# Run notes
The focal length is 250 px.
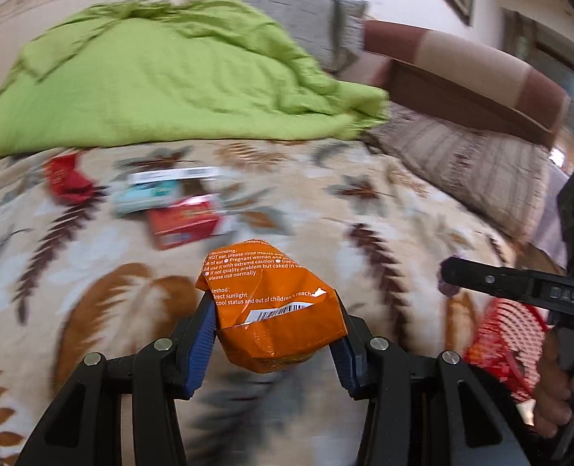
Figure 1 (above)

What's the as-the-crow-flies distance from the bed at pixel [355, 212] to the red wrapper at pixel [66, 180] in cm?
~40.9 cm
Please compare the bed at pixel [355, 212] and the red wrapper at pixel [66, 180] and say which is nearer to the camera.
the red wrapper
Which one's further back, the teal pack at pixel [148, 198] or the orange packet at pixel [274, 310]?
the teal pack
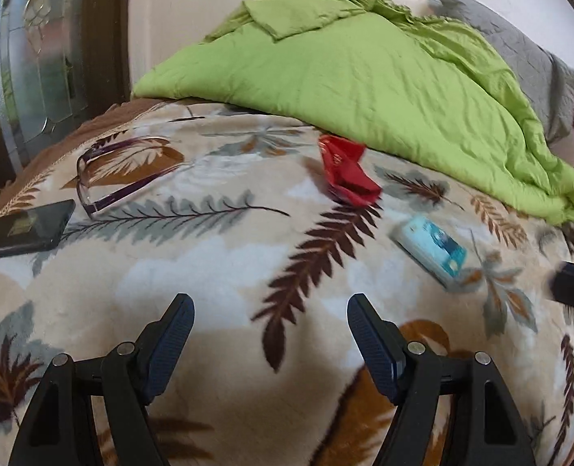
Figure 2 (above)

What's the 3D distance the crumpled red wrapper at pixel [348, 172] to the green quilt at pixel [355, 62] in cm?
~32.5 cm
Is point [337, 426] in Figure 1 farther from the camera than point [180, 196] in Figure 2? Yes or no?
no
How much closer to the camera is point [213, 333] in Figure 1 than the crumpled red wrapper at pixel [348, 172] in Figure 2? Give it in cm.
15.6 cm
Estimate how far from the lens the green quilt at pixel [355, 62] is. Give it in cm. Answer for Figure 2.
~40.4 cm
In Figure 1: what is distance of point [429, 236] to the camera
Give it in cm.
~35.5 cm
